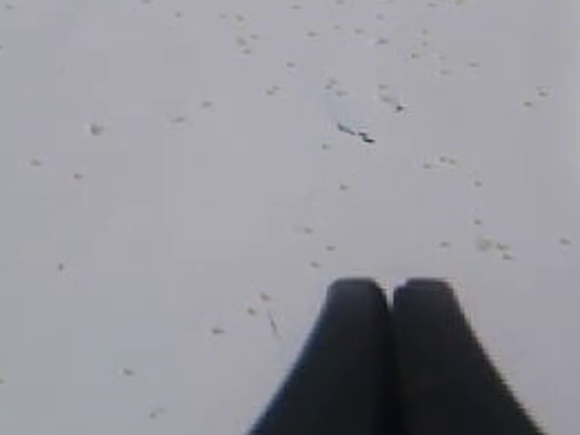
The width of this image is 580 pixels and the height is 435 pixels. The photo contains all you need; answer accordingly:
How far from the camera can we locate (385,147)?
0.328 metres

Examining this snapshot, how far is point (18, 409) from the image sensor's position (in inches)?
11.51

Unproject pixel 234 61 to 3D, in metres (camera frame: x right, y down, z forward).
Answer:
(-0.019, -0.052, 0.365)

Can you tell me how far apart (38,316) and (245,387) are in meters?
0.065

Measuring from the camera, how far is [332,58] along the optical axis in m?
0.357

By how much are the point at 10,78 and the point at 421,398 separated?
1.018ft

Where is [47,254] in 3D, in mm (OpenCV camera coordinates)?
(-69, 10, 324)

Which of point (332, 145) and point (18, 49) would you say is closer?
point (332, 145)

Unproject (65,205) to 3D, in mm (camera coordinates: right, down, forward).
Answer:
(-66, -4, 335)

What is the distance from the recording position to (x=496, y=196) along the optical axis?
30.9cm

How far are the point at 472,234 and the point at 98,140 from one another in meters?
0.124

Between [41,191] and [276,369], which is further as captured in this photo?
[41,191]

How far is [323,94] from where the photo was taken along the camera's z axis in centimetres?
34.7

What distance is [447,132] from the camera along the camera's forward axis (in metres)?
0.327

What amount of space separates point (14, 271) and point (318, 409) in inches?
9.60

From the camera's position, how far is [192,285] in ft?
1.009

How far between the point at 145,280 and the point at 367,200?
0.066 metres

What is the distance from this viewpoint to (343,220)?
1.025 feet

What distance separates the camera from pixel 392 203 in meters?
0.314

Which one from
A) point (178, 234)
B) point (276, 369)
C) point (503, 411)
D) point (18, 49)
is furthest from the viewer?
point (18, 49)

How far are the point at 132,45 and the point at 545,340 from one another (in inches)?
7.11

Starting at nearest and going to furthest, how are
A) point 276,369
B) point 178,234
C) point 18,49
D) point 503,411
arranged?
1. point 503,411
2. point 276,369
3. point 178,234
4. point 18,49

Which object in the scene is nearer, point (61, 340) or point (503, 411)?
point (503, 411)
